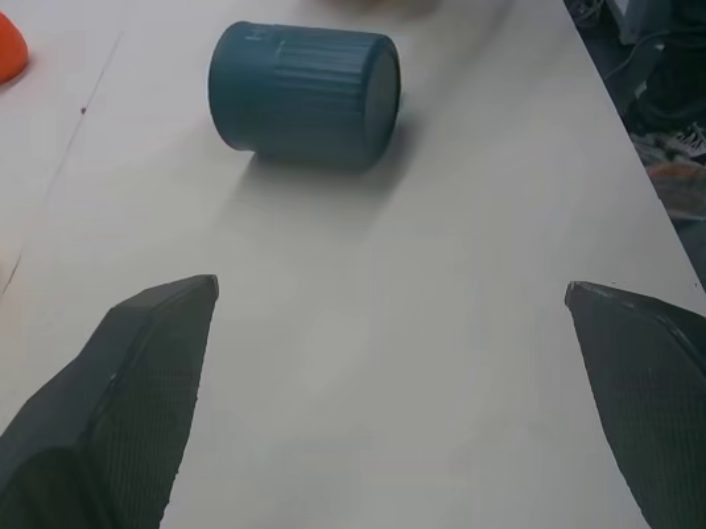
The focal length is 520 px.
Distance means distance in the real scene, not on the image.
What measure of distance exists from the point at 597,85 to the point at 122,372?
0.344 metres

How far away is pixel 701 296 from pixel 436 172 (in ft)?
0.489

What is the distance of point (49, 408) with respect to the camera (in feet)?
0.199

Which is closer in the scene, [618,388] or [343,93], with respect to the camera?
[618,388]

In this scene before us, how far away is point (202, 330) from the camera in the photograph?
0.302 ft

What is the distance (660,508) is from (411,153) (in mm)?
264

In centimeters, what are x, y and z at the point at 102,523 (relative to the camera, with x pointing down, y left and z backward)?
(3.1, 3.0, -6.2)

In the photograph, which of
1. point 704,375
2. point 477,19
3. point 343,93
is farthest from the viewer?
point 477,19

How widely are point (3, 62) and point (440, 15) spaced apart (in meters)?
0.376

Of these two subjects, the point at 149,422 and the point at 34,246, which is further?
the point at 34,246

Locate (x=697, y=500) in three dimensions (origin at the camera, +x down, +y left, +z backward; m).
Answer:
(0.031, -0.045, -0.066)

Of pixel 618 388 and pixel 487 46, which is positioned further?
pixel 487 46

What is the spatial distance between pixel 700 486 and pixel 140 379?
0.074m

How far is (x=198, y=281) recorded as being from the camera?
0.092 metres

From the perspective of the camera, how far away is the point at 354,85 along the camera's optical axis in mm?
264

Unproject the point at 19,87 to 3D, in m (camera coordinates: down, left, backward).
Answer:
(-0.162, 0.304, -0.472)

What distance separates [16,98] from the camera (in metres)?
0.463

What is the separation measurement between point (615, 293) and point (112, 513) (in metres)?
0.081

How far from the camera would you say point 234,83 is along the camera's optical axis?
0.921ft

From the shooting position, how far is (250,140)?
0.982ft

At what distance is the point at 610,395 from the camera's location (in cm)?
8.8

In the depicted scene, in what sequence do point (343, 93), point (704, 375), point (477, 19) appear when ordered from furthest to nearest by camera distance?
1. point (477, 19)
2. point (343, 93)
3. point (704, 375)

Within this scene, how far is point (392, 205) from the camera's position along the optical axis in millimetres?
298
